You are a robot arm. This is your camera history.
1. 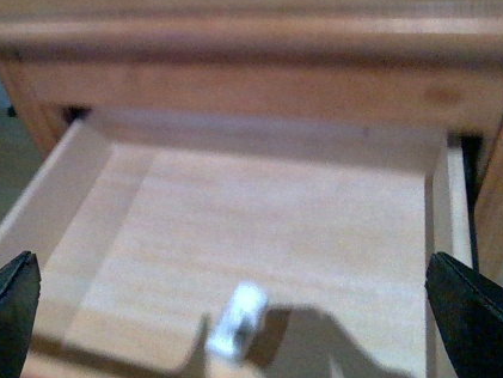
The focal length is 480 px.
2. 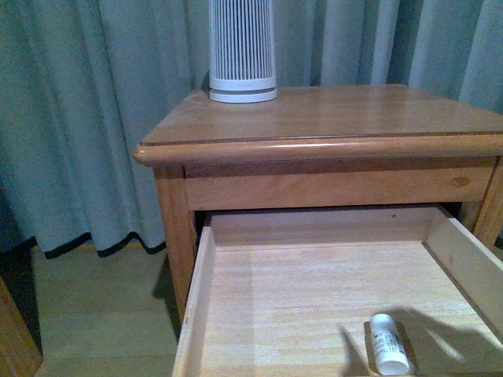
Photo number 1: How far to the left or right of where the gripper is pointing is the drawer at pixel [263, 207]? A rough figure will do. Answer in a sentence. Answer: That's 54 millimeters to the right.
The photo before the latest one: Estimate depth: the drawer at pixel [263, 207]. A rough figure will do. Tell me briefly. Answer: Looks like 418 millimeters.
